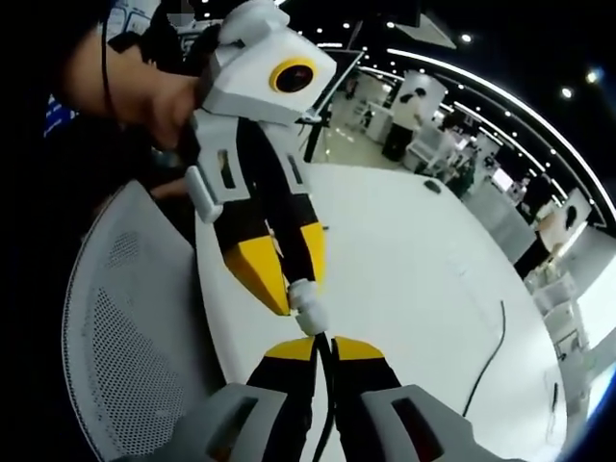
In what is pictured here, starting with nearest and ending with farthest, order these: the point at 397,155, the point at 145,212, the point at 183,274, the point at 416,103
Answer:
the point at 145,212, the point at 183,274, the point at 416,103, the point at 397,155

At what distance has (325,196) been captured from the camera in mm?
508

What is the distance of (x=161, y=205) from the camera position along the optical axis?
479 millimetres

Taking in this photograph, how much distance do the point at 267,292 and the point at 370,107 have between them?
4.56 metres

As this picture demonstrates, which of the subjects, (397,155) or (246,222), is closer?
(246,222)

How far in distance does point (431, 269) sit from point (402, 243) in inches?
3.98

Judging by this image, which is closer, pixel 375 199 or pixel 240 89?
pixel 240 89

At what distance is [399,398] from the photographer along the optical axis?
45 millimetres

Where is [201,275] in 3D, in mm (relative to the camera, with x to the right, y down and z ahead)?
(-177, 56, 272)

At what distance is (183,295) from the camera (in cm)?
23.5

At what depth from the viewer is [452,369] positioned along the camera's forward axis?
0.27 metres

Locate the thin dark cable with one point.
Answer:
(327, 390)

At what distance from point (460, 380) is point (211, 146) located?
0.49 m

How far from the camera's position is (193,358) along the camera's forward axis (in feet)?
0.62

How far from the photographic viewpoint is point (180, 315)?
0.21 meters

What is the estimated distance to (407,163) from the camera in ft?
9.46

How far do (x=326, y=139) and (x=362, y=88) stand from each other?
2.84 m

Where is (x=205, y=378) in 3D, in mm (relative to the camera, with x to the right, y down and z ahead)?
(-140, 175, 182)
